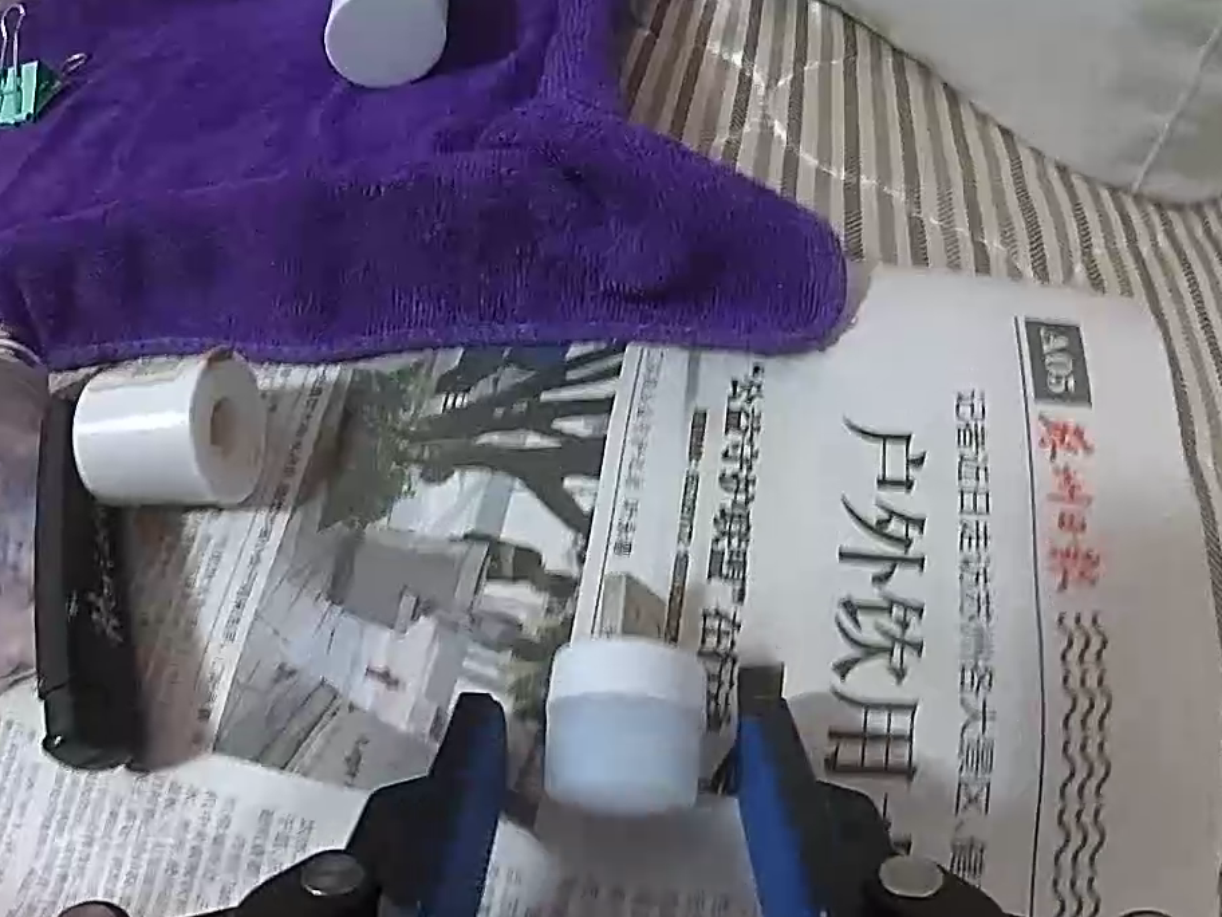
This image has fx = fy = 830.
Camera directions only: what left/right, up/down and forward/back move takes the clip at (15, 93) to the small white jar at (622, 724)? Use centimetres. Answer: right by 25.5 centimeters, down by 20.3 centimeters, back by 13.8 centimeters
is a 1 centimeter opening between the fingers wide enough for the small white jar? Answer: no
